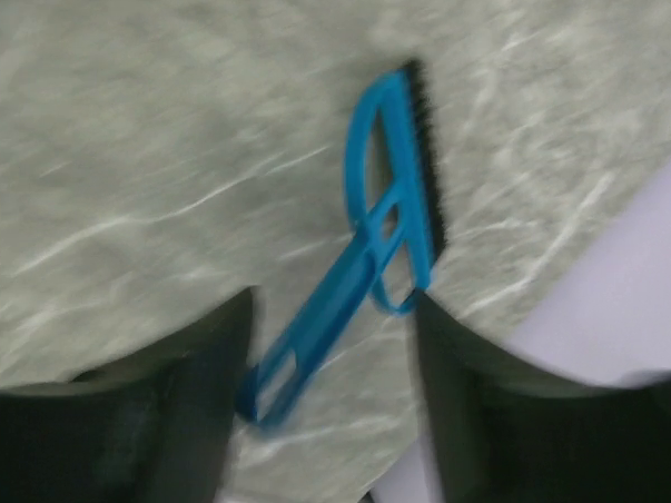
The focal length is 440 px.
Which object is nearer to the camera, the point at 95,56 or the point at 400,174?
the point at 95,56

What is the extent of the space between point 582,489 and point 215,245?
0.173 metres

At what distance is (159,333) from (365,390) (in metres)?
0.135

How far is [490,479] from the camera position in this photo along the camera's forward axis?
0.064m

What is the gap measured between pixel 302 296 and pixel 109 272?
89 mm

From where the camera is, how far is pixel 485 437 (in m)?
0.062

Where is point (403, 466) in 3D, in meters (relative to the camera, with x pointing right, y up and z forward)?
(0.057, -0.180, 0.366)

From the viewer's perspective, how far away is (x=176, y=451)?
0.080 meters

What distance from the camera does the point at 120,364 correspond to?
85mm

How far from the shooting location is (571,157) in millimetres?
261

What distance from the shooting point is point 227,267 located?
20.2 cm

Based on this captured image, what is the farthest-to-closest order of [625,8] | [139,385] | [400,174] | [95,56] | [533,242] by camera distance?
1. [533,242]
2. [625,8]
3. [400,174]
4. [95,56]
5. [139,385]

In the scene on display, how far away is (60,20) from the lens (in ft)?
0.458

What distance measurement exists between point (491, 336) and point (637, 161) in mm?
155

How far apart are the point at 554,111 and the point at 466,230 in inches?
3.24

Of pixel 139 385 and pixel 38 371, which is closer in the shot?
pixel 139 385

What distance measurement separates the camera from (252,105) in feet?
0.571

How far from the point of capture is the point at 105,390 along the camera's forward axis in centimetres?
6.5

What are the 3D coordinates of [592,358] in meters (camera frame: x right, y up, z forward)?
(0.189, -0.079, 0.315)

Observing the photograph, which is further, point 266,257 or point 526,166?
point 526,166

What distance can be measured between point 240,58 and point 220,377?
120 millimetres

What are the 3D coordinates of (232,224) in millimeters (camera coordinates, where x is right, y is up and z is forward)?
(-45, 12, 193)

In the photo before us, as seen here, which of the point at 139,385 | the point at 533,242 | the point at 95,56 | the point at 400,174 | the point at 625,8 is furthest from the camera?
the point at 533,242
